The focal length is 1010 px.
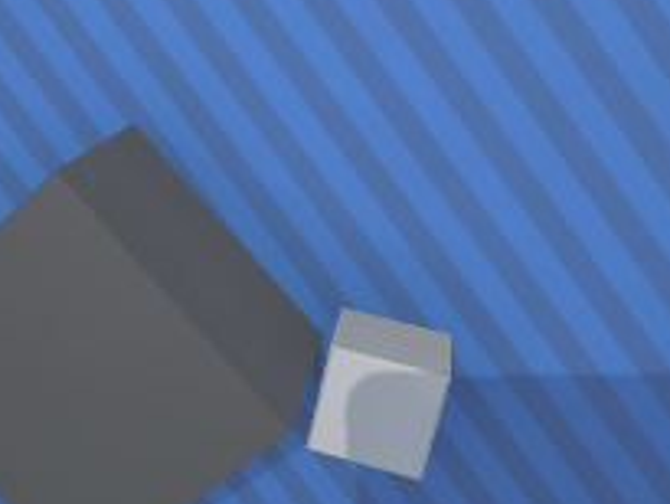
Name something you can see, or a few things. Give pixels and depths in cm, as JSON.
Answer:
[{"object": "block", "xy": [380, 394], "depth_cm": 35.3}, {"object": "box", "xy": [106, 355], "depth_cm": 31.3}]

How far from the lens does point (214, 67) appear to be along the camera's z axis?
1.205 feet

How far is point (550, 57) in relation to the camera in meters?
0.355

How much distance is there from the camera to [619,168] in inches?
14.34

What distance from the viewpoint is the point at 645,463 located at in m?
0.395
